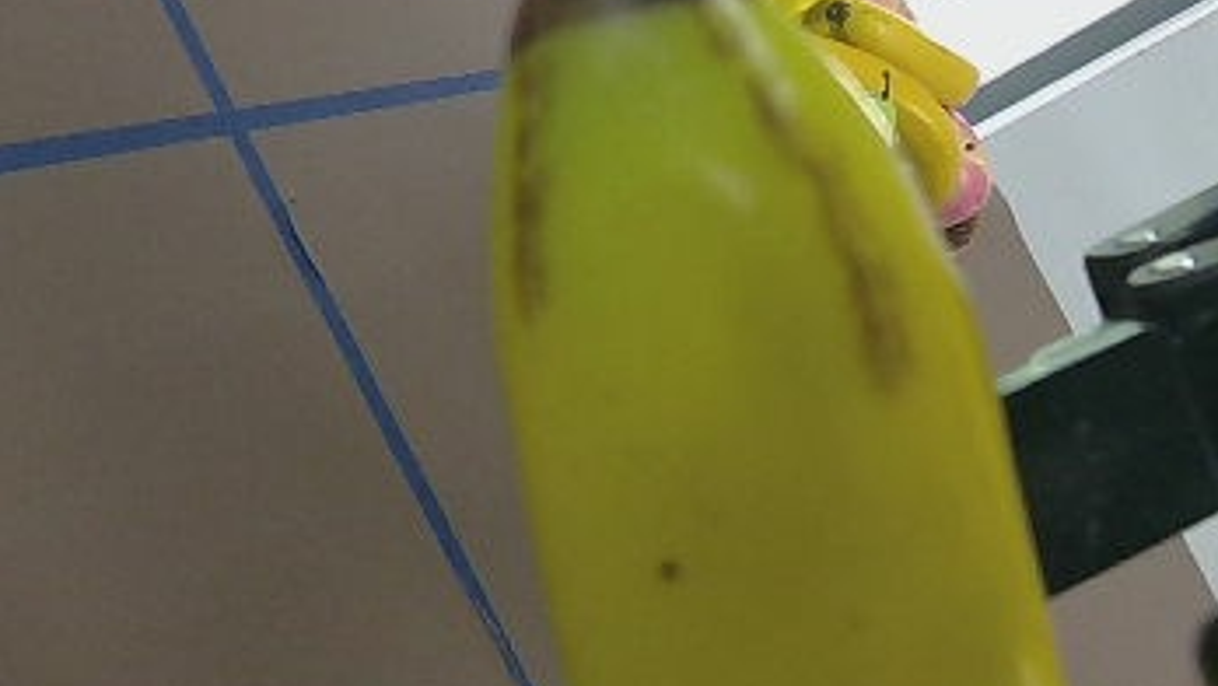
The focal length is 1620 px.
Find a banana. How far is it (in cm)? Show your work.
Position in the image: (810, 652)
Edge pixels: (543, 574), (1009, 463)
Apparent size = √((1009 - 543)² + (574 - 463)²) = 479 px
Actual size ≈ 3.3 cm
Depth = focal length · actual size / apparent size = 1620 · 3.3 / 479 = 11.2 cm
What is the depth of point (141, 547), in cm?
52.9
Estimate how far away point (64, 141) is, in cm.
57.8
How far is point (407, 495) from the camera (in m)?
0.639
